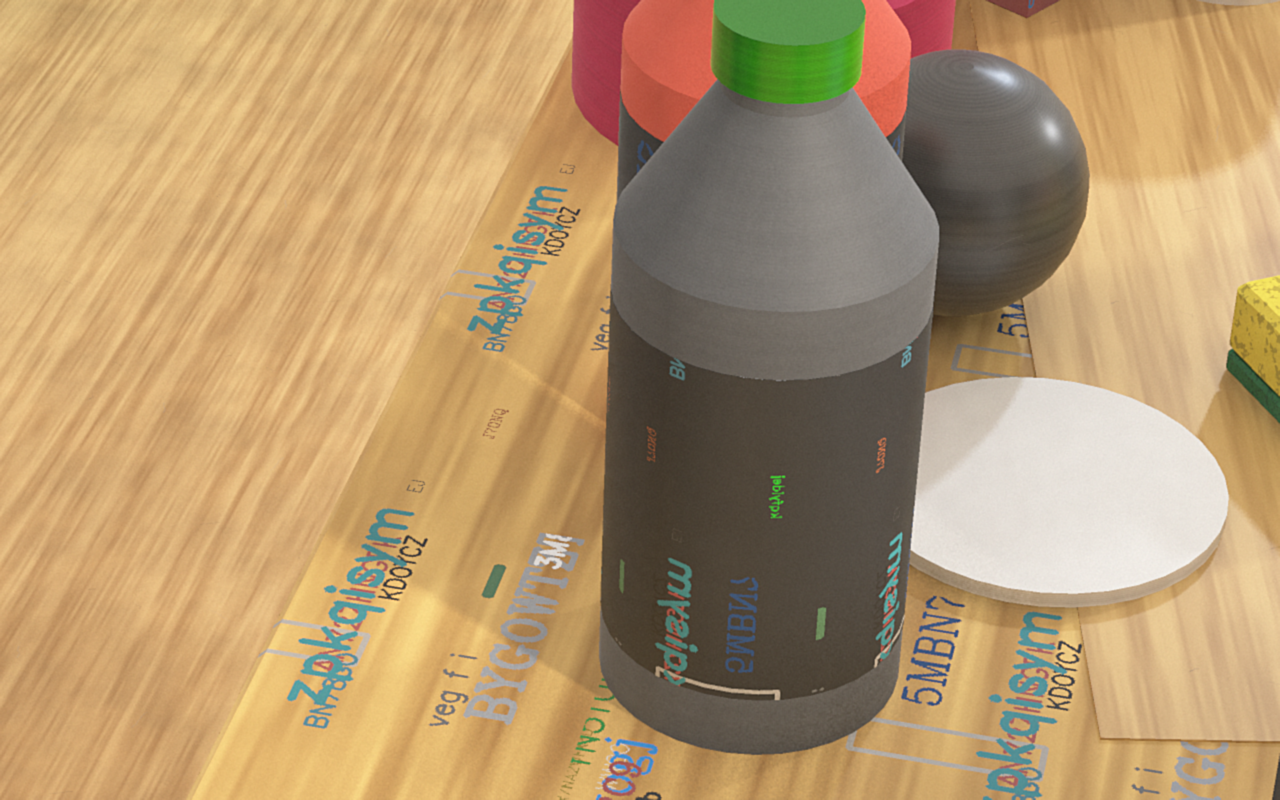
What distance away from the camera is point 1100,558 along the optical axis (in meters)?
0.824

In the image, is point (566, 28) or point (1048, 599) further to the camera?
point (566, 28)

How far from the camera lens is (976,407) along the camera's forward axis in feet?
2.863

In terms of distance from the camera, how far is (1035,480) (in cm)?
84.8

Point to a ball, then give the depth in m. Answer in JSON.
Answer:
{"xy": [993, 176], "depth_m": 0.870}

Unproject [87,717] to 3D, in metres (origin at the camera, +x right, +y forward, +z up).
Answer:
(-0.300, 1.953, -0.172)

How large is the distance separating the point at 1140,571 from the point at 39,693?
1.237 m

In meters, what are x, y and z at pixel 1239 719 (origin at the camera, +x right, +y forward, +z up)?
(0.131, 0.783, -0.070)

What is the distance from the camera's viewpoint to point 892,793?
0.760m

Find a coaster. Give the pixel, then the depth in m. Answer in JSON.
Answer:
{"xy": [1060, 494], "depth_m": 0.844}

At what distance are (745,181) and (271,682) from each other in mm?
165

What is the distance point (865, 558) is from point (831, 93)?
105mm

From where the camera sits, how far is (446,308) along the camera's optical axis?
2.987 ft

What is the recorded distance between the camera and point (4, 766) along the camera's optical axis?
191.7 centimetres

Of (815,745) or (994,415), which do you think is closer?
(815,745)

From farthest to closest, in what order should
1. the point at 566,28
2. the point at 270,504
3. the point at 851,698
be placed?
the point at 566,28
the point at 270,504
the point at 851,698

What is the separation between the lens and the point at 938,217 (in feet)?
2.860

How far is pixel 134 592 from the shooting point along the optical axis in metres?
2.046

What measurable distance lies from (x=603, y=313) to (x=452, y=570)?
0.114m
